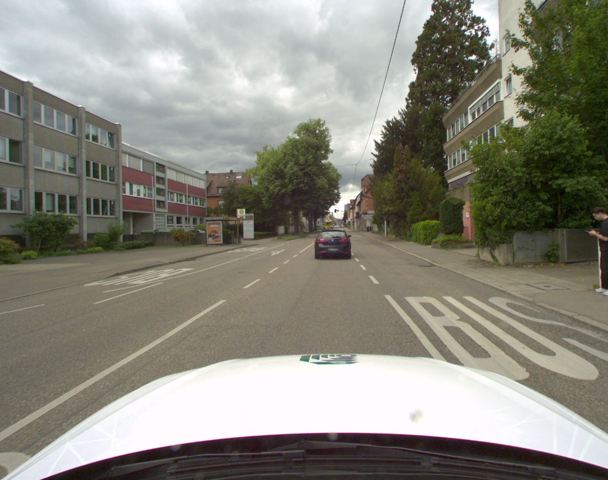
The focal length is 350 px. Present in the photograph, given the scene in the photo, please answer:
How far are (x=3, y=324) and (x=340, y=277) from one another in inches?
288

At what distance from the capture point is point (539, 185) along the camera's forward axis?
10282 mm

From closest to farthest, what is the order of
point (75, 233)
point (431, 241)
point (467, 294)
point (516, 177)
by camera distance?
point (467, 294) → point (516, 177) → point (431, 241) → point (75, 233)

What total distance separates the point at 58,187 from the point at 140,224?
616 inches

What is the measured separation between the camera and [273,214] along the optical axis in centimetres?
5628

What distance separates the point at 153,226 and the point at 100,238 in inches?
535

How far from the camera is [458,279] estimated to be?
9394 mm

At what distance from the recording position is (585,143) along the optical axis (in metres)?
11.3

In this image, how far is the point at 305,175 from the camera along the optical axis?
50637 mm

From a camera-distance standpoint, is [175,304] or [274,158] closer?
[175,304]

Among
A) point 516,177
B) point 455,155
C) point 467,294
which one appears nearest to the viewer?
point 467,294

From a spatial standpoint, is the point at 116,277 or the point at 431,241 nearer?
the point at 116,277

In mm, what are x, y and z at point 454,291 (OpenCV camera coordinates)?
(3369, 1130, 7587)

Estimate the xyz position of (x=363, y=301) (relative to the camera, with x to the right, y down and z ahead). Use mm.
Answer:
(1198, 1206, 6925)

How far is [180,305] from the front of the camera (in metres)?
7.29

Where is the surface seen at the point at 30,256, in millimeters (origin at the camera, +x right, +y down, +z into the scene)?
(-16381, 960, 21949)

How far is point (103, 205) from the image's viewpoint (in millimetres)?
34750

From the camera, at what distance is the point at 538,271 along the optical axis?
31.6ft

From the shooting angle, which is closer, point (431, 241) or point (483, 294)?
point (483, 294)

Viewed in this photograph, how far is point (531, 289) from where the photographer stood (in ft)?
24.3

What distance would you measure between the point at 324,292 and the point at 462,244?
13564 millimetres

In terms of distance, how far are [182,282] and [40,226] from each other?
758 inches

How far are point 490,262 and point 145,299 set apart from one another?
441 inches
